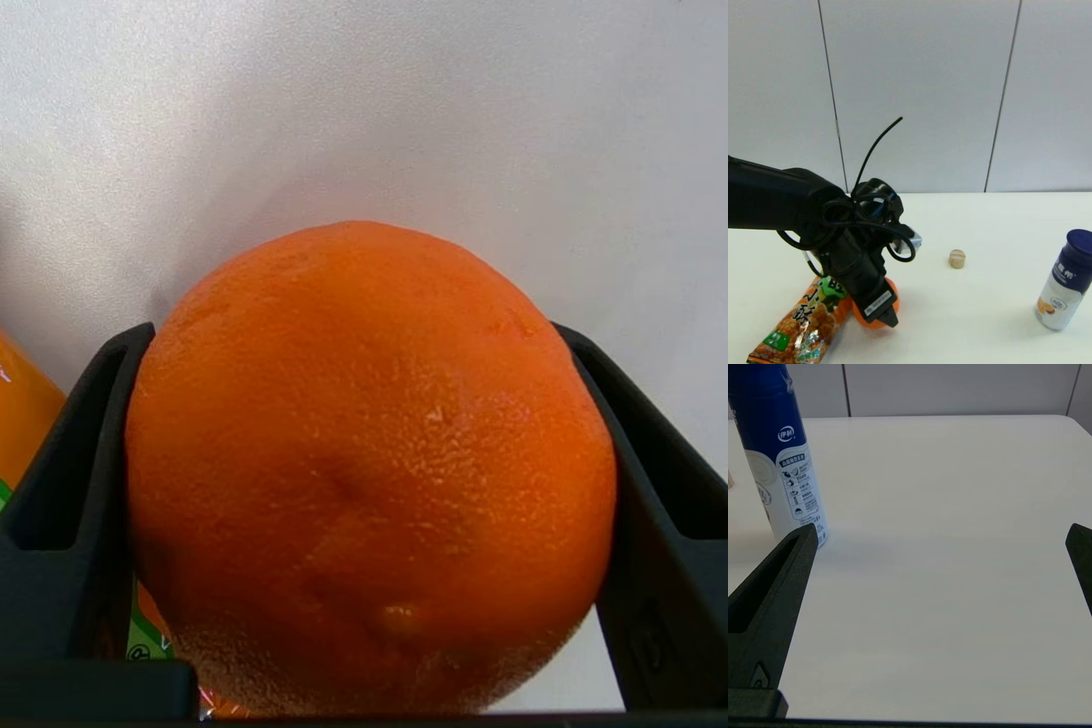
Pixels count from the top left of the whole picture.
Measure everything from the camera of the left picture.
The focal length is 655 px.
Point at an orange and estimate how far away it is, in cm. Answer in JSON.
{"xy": [369, 465], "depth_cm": 7.3}
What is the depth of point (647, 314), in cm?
14.0
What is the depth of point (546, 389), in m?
0.08
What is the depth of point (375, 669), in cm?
7.5
